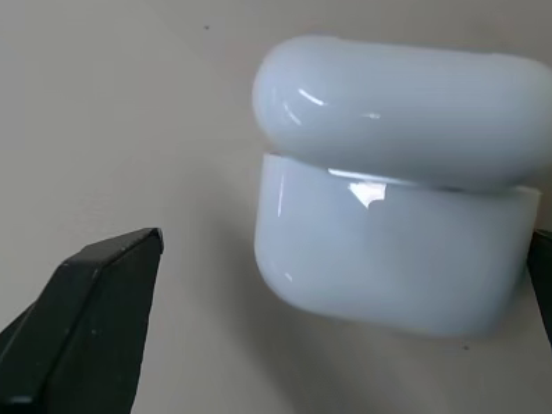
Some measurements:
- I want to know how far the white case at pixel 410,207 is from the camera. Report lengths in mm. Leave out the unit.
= 84
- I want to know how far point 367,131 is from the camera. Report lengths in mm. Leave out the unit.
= 79
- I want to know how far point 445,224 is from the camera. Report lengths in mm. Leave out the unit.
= 83
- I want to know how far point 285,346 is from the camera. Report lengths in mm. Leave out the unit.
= 109
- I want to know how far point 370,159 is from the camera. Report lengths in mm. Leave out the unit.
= 82
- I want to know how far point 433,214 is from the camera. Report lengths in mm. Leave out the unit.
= 83
